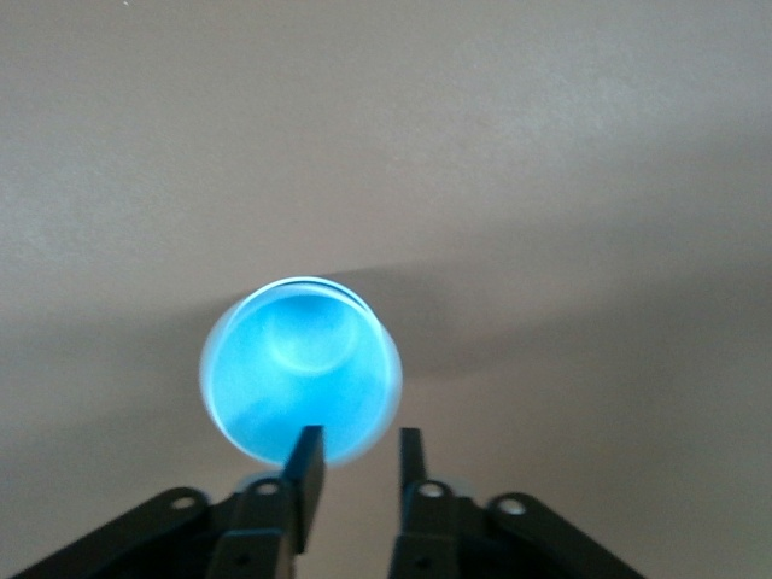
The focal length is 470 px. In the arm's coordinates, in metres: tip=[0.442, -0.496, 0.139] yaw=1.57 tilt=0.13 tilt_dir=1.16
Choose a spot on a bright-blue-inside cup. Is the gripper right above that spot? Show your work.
Bright-blue-inside cup: at (302, 355)
Where the gripper would land: (354, 423)
Error right in the image ≈ -0.027 m
Error up in the image ≈ 0.011 m
Image right, in the arm's axes = (cos(yaw), sin(yaw)) = (cos(1.57), sin(1.57)) = (0.001, 1.000)
Image up, in the arm's axes = (-sin(yaw), cos(yaw)) = (-1.000, 0.001)
Move = error right × image right + error up × image up = -0.027 × (0.001, 1.000) + 0.011 × (-1.000, 0.001) = (-0.011, -0.027) m
Goal = tip + move = (0.442, -0.496) + (-0.011, -0.027) = (0.431, -0.523) m
Distance to move = √((-0.011)² + (-0.027)²) = 0.029 m
Lined up (within 0.02 m)? 0.029 ≥ 0.02, so no
